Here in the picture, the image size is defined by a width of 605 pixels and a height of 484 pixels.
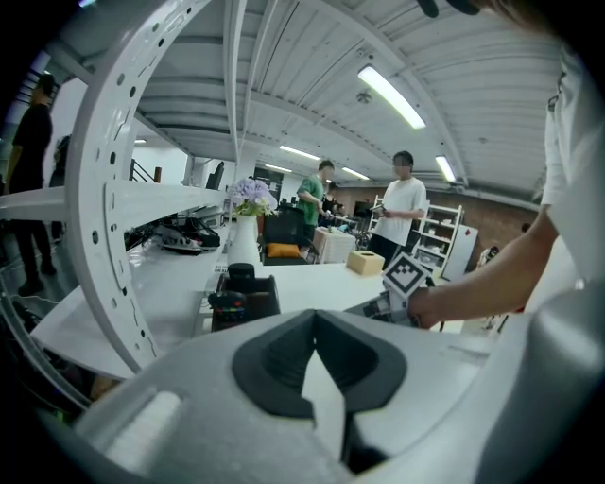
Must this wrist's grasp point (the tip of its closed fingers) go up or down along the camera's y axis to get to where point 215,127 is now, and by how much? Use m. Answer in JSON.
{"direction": "up", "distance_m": 0.779}

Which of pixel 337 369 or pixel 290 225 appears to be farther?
pixel 290 225

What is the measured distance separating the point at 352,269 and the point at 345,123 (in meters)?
3.093

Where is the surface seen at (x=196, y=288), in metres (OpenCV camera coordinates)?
(-0.438, 0.191, 0.452)

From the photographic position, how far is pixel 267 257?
1.393 m

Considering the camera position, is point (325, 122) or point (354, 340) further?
point (325, 122)

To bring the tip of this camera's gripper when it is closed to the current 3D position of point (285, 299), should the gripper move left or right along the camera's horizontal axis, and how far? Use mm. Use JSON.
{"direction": "left", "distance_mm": 78}

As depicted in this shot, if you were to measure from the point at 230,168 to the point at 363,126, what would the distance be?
4.161m

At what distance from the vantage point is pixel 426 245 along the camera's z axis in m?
3.340

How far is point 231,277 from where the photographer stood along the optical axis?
8.28 inches

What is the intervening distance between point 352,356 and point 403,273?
8.57 inches

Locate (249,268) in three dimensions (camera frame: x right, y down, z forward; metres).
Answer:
(-0.094, 0.046, 0.211)

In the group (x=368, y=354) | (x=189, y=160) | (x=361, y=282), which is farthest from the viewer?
(x=189, y=160)

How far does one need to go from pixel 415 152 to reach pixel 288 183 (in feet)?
12.491

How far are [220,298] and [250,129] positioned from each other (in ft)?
15.032

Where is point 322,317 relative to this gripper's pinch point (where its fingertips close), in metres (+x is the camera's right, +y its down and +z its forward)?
(0.002, 0.004, -0.012)

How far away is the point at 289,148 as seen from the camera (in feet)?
10.961

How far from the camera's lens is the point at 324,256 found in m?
2.206

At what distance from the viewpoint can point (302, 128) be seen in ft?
9.413

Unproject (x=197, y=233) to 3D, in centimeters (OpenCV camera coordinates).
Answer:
(-84.0, -4.3, 90.9)

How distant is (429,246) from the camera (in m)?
3.271

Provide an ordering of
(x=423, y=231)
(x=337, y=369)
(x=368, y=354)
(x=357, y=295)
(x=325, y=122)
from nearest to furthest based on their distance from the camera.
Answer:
(x=368, y=354) → (x=337, y=369) → (x=357, y=295) → (x=325, y=122) → (x=423, y=231)

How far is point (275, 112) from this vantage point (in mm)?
2310

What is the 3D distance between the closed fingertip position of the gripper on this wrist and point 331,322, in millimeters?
22

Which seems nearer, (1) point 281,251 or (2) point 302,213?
(1) point 281,251

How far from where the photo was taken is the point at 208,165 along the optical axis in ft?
5.158

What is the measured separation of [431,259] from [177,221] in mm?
4924
